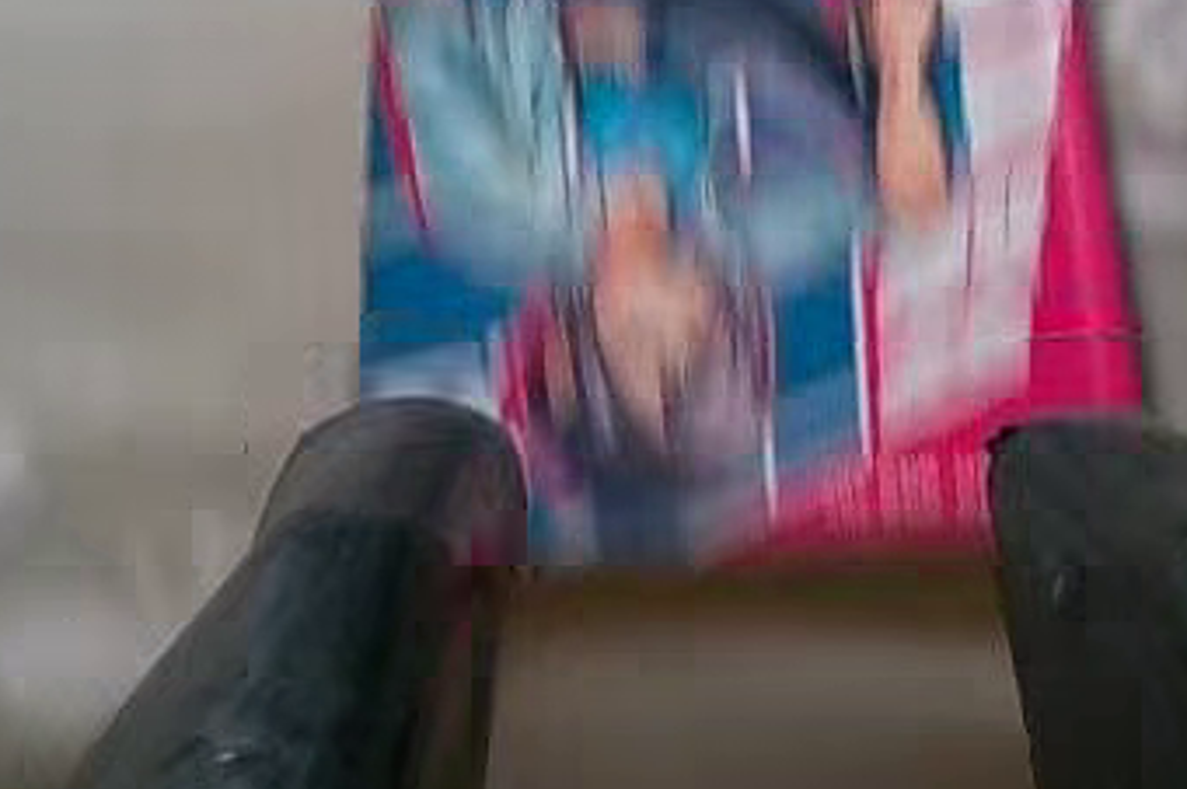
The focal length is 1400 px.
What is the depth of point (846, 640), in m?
0.257
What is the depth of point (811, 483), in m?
0.257
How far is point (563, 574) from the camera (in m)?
0.257
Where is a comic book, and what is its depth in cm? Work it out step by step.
Location: (745, 207)
Opposite edges: (376, 116), (1091, 81)
Apparent size = √((1091 - 376)² + (116 - 81)²) = 716 px
True size ≈ 14.4 cm
Depth = focal length · true size / apparent size = 1400 · 14.4 / 716 = 28.2 cm
